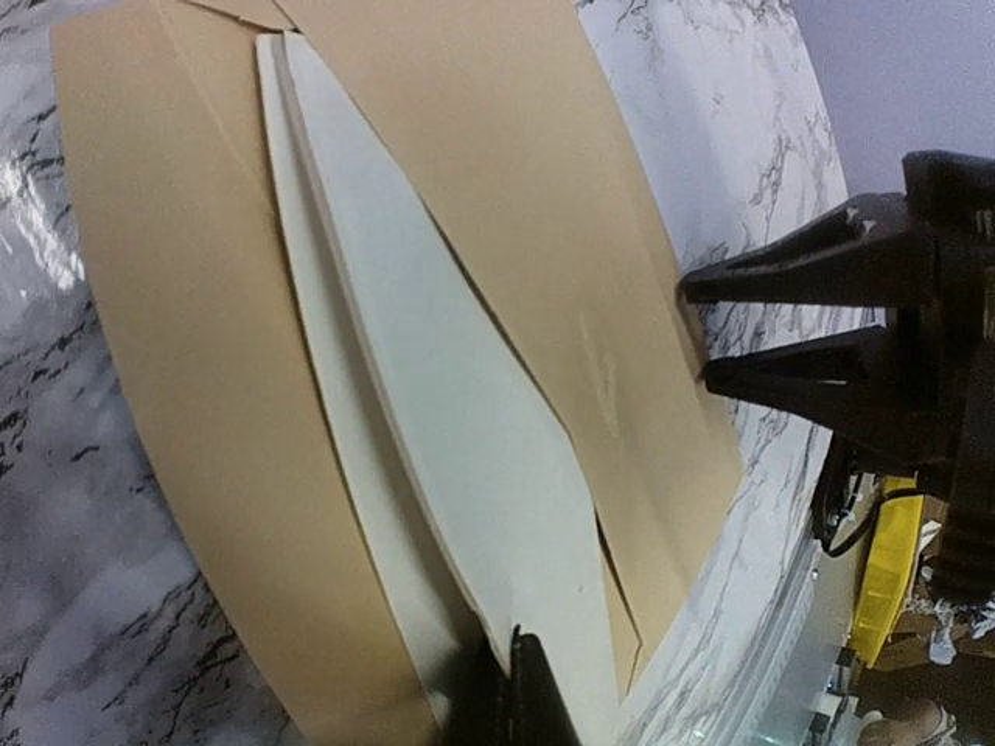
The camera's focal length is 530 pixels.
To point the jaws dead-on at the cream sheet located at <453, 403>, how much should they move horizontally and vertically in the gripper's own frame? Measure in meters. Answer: The gripper should go 0.012 m to the left and 0.040 m up.
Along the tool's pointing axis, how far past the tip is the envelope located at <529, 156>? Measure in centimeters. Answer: Looks like 6.8 cm.
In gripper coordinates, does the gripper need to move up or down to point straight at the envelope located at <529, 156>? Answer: In the gripper's frame, the vertical direction toward the envelope located at <529, 156> is up.
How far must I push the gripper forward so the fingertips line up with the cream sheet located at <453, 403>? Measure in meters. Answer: Roughly 0.030 m.
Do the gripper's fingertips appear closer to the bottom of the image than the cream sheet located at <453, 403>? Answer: Yes.
